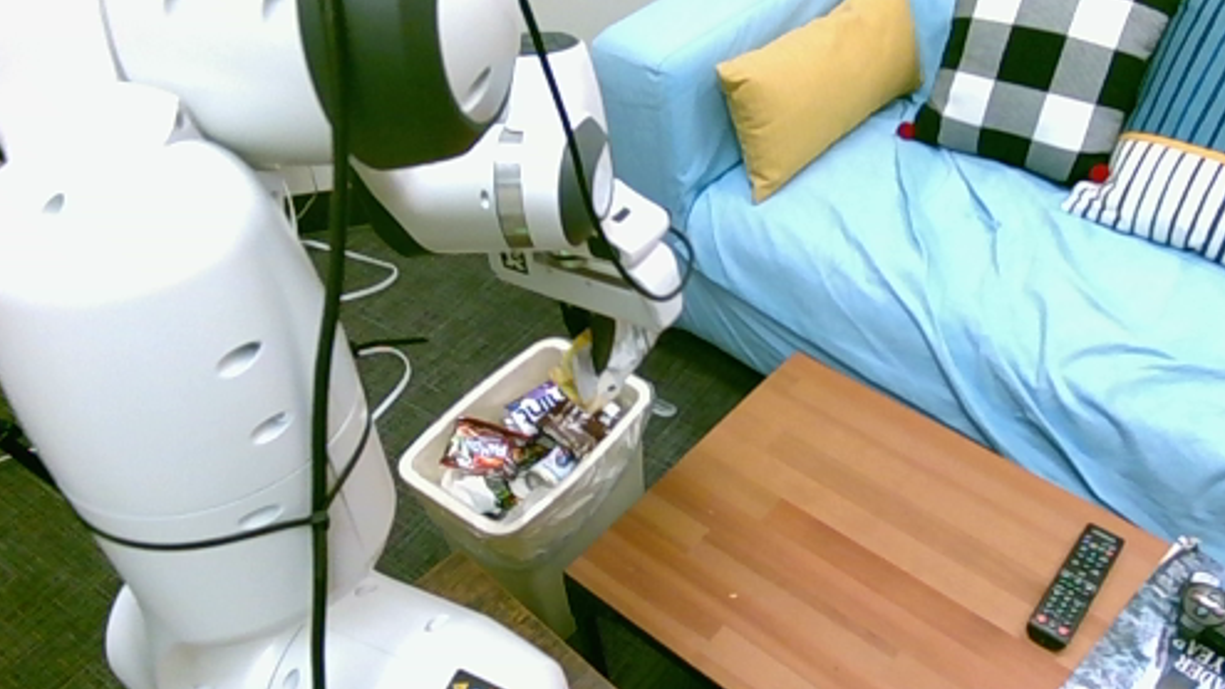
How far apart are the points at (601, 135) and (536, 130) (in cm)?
5.7
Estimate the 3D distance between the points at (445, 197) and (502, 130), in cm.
6.8
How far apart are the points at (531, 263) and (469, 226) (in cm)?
19.6
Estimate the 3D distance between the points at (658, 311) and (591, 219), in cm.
15.4
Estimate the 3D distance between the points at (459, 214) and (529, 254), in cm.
19.9
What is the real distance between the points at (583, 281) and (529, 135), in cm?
20.2
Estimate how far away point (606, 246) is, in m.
0.83
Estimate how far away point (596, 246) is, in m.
0.84
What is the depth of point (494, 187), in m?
0.72
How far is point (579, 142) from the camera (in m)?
0.73
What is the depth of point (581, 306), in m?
0.94
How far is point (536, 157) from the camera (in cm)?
71.4
